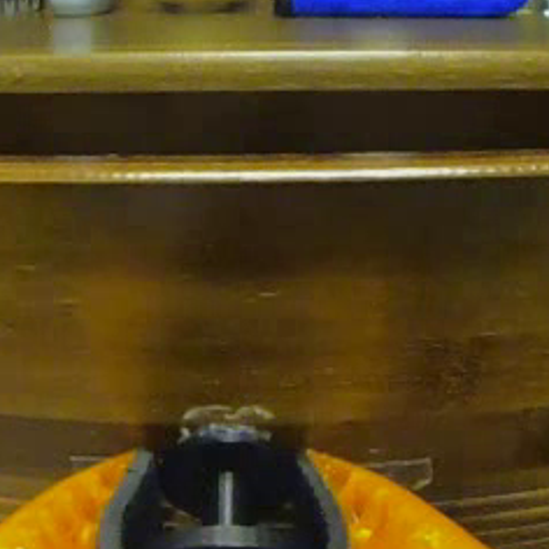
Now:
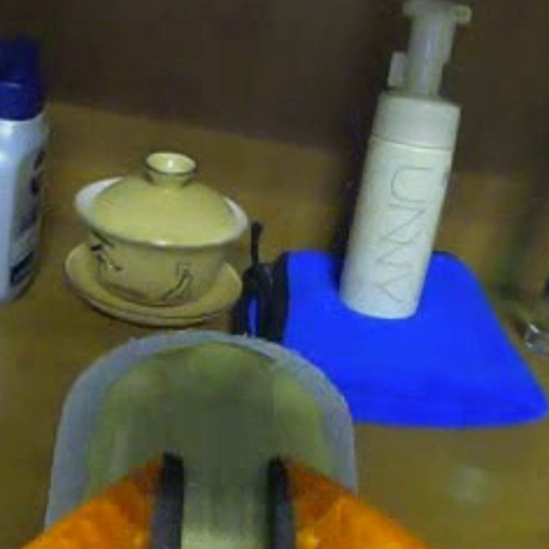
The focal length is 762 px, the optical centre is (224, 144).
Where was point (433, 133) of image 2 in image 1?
out of view
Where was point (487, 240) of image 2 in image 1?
out of view
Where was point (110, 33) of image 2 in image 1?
out of view
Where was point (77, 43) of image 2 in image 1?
out of view
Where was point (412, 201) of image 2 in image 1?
out of view
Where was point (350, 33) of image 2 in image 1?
out of view
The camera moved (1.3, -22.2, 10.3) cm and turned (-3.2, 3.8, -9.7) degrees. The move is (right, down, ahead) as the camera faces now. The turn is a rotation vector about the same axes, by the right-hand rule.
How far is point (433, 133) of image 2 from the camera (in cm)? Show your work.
Match in image 1: out of view, so can't triangulate
Depth by eye ~ 35.2 cm
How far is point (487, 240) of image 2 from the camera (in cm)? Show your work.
Match in image 1: out of view, so can't triangulate
Depth by eye ~ 45.8 cm
